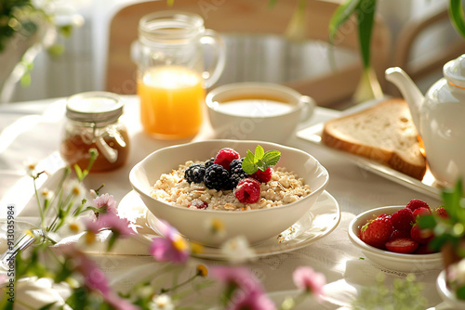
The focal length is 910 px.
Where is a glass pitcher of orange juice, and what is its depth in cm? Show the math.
Pixel: (175, 71)
Opposite edges: (170, 138), (179, 11)
Apparent size = √((179 - 170)² + (138 - 11)²) = 127 px
Real size ≈ 13.5 cm
Distance = focal length × real size / apparent size = 910 × 13.5 / 127 = 96.7 cm
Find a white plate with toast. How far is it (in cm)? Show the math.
Pixel: (373, 164)
Opposite edges: (308, 127), (440, 194)
Apparent size = √((440 - 308)² + (194 - 127)²) = 148 px
Real size ≈ 13.7 cm
Distance = focal length × real size / apparent size = 910 × 13.7 / 148 = 84.2 cm
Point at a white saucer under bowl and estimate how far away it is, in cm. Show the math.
Pixel: (276, 244)
Opposite edges: (118, 207), (334, 227)
Apparent size = √((334 - 118)² + (227 - 207)²) = 217 px
Real size ≈ 17.7 cm
Distance = focal length × real size / apparent size = 910 × 17.7 / 217 = 74.2 cm
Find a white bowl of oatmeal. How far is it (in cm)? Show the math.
Pixel: (228, 216)
Opposite edges: (133, 187), (319, 194)
Apparent size = √((319 - 133)² + (194 - 187)²) = 186 px
Real size ≈ 14.6 cm
Distance = focal length × real size / apparent size = 910 × 14.6 / 186 = 71.4 cm
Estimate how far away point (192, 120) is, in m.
0.96
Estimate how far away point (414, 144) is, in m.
0.88
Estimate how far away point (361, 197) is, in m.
0.83
